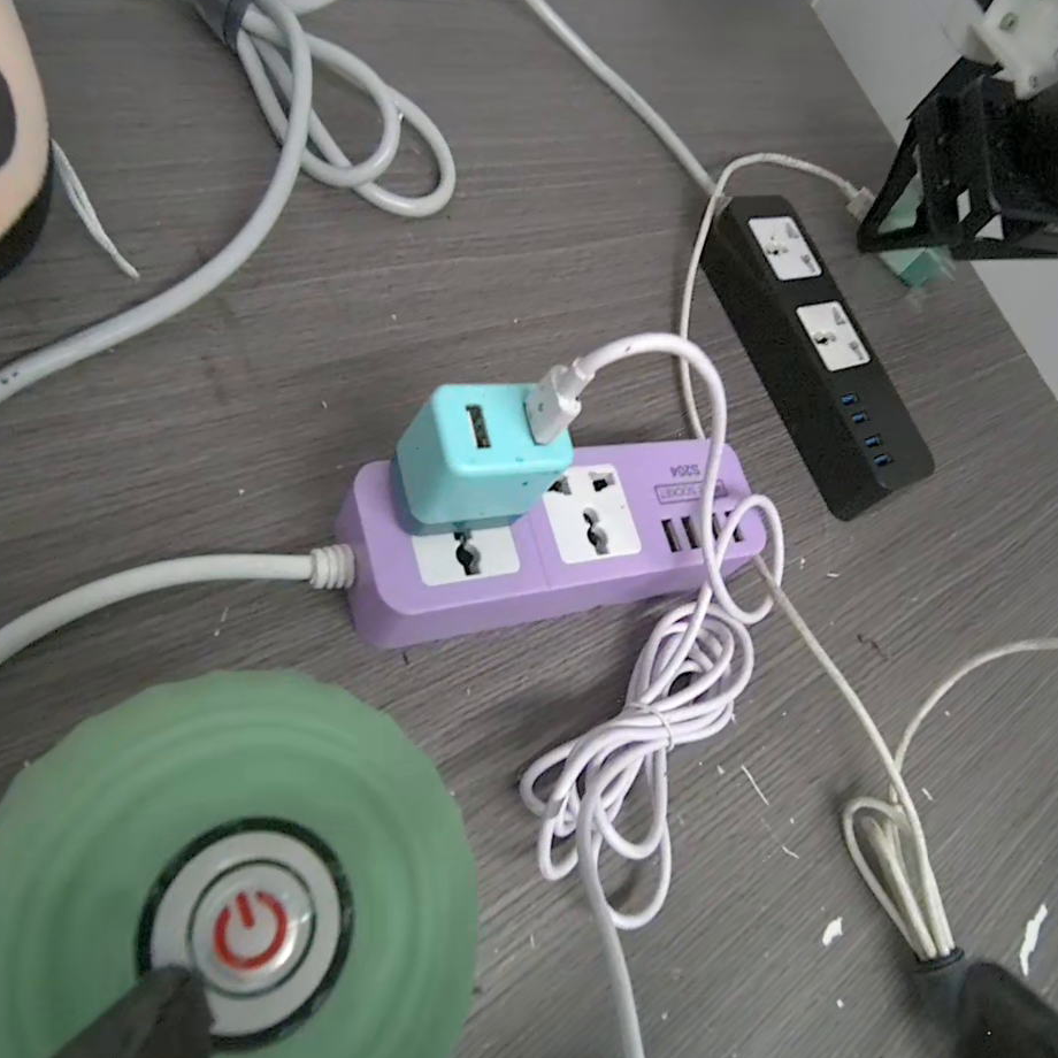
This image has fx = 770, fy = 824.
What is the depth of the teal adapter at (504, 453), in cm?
21.9
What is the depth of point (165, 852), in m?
0.11
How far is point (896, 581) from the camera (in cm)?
38.3
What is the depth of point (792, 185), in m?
0.48
